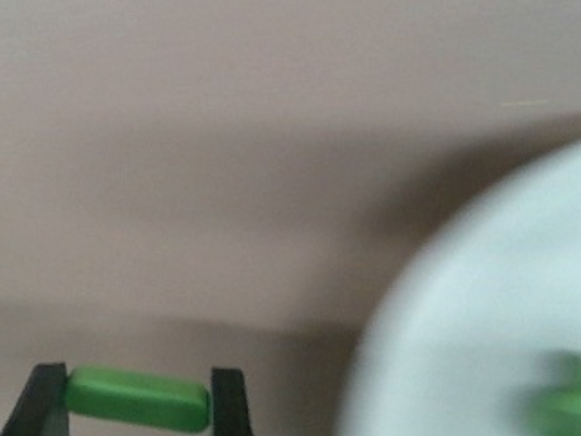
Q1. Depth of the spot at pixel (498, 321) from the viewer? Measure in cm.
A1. 22.3

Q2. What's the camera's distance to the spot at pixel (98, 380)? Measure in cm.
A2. 15.4

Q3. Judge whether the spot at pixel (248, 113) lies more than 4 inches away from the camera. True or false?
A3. true

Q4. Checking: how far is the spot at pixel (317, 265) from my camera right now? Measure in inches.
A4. 8.6

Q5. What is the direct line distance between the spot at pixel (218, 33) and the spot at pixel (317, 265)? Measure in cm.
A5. 7.6

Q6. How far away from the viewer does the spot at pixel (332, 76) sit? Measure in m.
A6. 0.204

